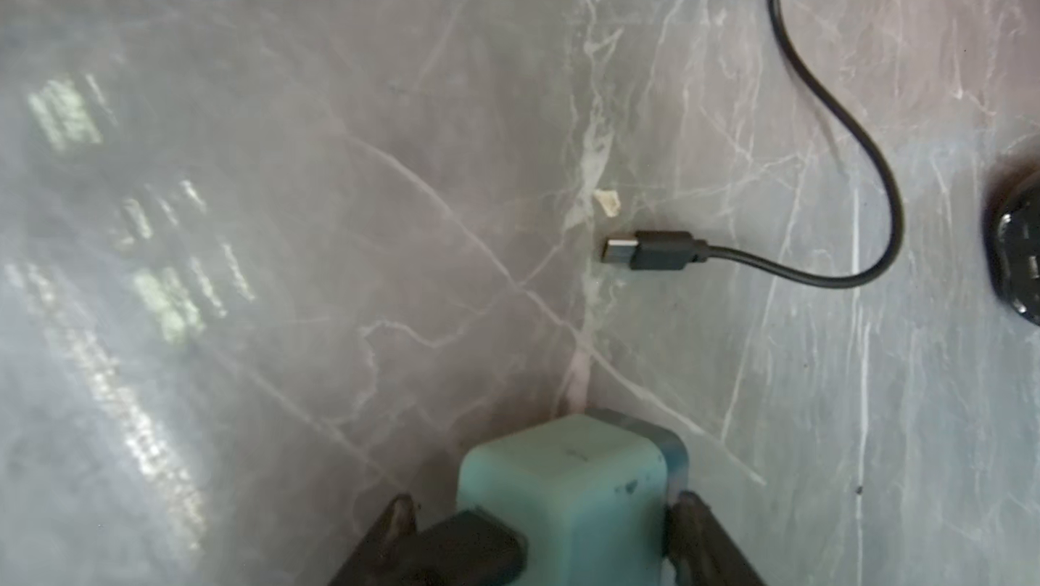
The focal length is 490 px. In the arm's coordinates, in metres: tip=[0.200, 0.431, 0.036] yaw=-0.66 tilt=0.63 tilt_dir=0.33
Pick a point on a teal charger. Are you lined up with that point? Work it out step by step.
Teal charger: pixel (583, 479)
Where the gripper would land if it went straight down: (548, 520)
Error right in the picture ≈ -0.001 m
Error up in the picture ≈ 0.014 m
Picture right, in the arm's axes = (cos(yaw), sin(yaw)) = (cos(-0.66), sin(-0.66)) = (0.790, -0.613)
Picture up, in the arm's axes = (-sin(yaw), cos(yaw)) = (0.613, 0.790)
Move = error right * picture right + error up * picture up = -0.001 * (0.790, -0.613) + 0.014 * (0.613, 0.790) = (0.008, 0.012) m
Goal = tip + move = (0.200, 0.431) + (0.008, 0.012) = (0.208, 0.443) m
Length of the move = sqrt(0.008^2 + 0.012^2) = 0.014 m
Lined up (within 0.02 m)? 0.014 < 0.02, so yes
